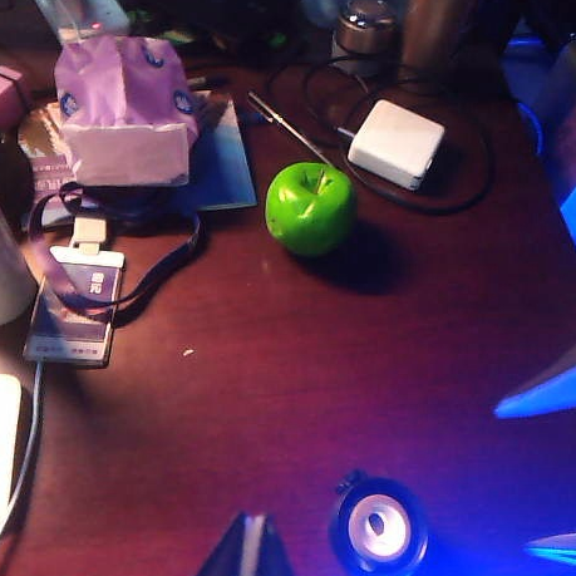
Prompt: Along the gripper's forward direction, how far do the fingertips have left to the green apple at pixel (310,212), in meters? Roughly is fine.
Response: 0.38 m forward.

